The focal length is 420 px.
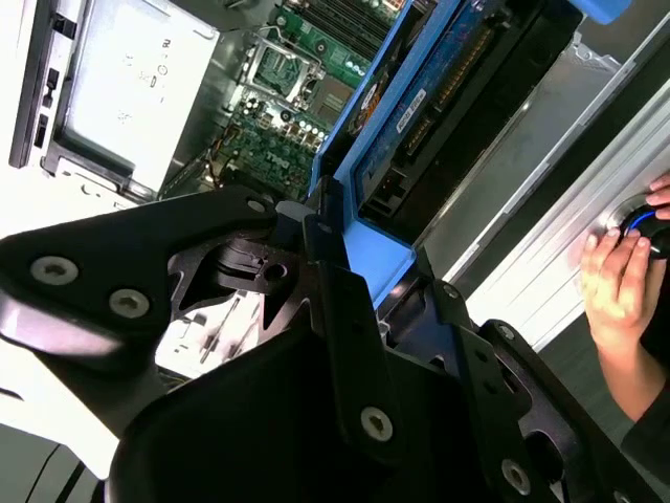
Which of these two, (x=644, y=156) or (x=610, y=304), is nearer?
(x=644, y=156)

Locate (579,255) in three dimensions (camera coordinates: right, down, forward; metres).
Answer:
(0.310, 0.007, 0.519)

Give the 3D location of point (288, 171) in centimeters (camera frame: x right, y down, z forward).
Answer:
(-5.0, -8.6, 45.6)

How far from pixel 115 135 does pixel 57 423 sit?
282mm

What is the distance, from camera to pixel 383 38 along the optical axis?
385 mm

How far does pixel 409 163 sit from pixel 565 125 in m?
0.22

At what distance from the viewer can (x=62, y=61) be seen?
0.878 feet

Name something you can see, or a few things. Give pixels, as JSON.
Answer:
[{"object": "disk", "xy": [389, 110]}]

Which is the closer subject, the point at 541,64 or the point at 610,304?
the point at 541,64

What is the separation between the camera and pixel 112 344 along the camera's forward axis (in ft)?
0.21

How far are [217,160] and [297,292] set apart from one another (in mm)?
378

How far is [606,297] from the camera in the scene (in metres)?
0.48

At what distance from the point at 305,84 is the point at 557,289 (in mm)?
413

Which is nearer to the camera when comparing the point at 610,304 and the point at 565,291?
the point at 610,304

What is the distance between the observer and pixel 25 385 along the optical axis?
6.7 cm

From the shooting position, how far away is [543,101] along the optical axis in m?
0.37

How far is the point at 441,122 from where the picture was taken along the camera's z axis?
0.12m

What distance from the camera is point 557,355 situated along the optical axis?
174.7 cm
